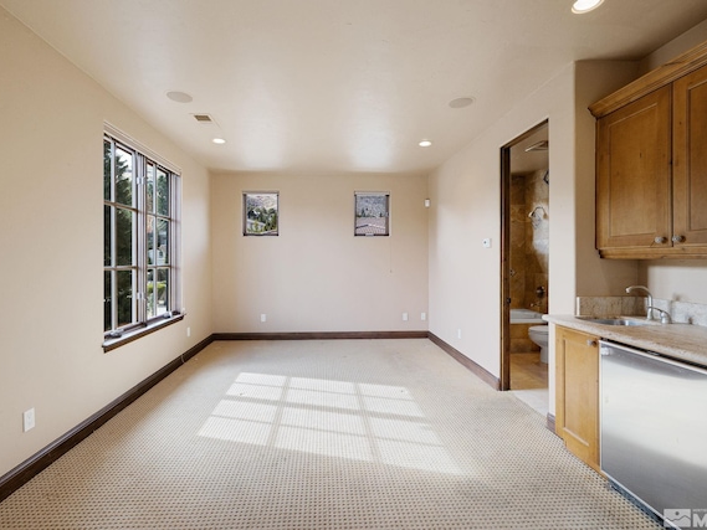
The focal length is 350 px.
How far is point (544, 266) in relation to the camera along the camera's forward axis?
5440 mm

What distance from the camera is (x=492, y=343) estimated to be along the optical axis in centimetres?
361

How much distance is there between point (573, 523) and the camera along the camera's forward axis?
5.69 ft

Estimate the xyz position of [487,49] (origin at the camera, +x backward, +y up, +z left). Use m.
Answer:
(-2.28, 1.39, -0.85)

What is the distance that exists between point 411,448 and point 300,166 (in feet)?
13.2

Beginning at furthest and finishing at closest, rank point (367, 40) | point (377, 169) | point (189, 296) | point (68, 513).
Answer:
point (377, 169)
point (189, 296)
point (367, 40)
point (68, 513)

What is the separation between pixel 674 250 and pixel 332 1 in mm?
2277

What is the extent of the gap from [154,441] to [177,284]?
7.33 ft

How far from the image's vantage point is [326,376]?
386 centimetres

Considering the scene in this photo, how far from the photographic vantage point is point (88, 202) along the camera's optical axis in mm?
2536

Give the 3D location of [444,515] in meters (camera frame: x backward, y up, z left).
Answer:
(-1.76, -1.25, -0.45)

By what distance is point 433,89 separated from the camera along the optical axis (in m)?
2.81

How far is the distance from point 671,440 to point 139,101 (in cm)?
412

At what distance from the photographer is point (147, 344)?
339 cm

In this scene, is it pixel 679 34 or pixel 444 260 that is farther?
pixel 444 260

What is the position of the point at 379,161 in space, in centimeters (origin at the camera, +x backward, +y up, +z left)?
(-491, 144, -35)

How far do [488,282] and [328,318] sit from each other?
9.05 ft

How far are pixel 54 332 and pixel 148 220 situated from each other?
5.49ft

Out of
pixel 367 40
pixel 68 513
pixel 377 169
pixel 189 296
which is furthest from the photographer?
pixel 377 169

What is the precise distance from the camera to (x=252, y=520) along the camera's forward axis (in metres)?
1.70

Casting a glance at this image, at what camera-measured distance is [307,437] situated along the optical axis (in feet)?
8.28

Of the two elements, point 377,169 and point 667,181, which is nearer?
point 667,181

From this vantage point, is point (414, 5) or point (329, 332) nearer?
point (414, 5)
